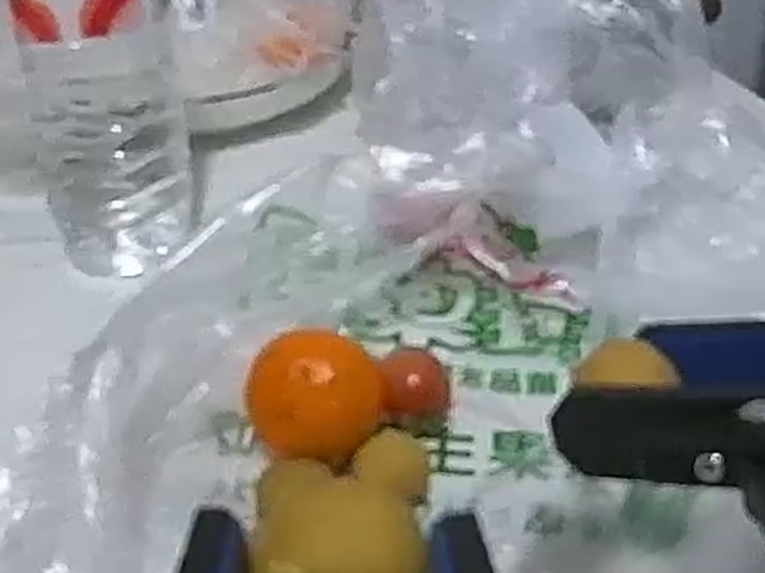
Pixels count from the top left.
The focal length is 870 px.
In physical terms, which is narrower: the orange @ (316, 388) or the yellowish round fruit @ (339, 562)?
yellowish round fruit
Which way, up or down in the image, would the yellowish round fruit @ (339, 562) have to slide to end up at the orange @ (316, 388)?
up
From the camera's point of view, does the orange @ (316, 388) need to move closer or farther to get to the yellowish round fruit @ (339, 562)?
closer
